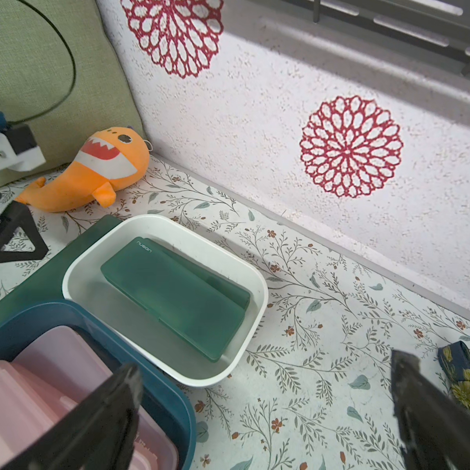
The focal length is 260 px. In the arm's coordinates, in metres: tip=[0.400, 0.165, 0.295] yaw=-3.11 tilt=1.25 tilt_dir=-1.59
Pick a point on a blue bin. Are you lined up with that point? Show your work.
Blue bin: at (1, 343)
Where the gripper would land if lowered vertically: (226, 466)
Offset right in the image ≈ -0.259 m
Offset up in the image ≈ 0.086 m
Image right, in the arm's axes = (cos(yaw), sin(yaw)) = (cos(-3.11), sin(-3.11)) = (-1.000, -0.032)
Image up, in the arm's axes = (-sin(yaw), cos(yaw)) = (0.032, -1.000)
Move = offset right × image right + offset up × image up = -0.259 × (-1.000, -0.032) + 0.086 × (0.032, -1.000) = (0.262, -0.078) m
Target = tip + move = (0.400, 0.165) + (0.262, -0.078) = (0.662, 0.087) m
Length of the move = √(0.262² + (-0.078)²) = 0.273 m
Lined up (within 0.02 m)? 0.273 ≥ 0.02, so no
